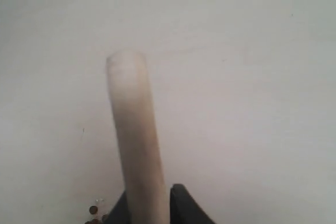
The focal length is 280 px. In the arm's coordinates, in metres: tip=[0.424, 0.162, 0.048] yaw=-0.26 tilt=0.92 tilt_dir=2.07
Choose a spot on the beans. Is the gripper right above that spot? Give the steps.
Beans: pixel (90, 221)
Where the gripper would land: (232, 207)
Offset right in the image ≈ -0.140 m
Offset up in the image ≈ -0.015 m
Image right, in the arm's axes = (cos(yaw), sin(yaw)) = (cos(-0.26), sin(-0.26)) = (0.966, -0.257)
Image up, in the arm's axes = (-sin(yaw), cos(yaw)) = (0.257, 0.966)
Move = offset right × image right + offset up × image up = -0.140 × (0.966, -0.257) + (-0.015) × (0.257, 0.966) = (-0.139, 0.021) m
Goal = tip + move = (0.424, 0.162) + (-0.139, 0.021) = (0.285, 0.183) m
Length of the move = √((-0.139)² + 0.021²) = 0.141 m
Lined up (within 0.02 m)? 0.141 ≥ 0.02, so no
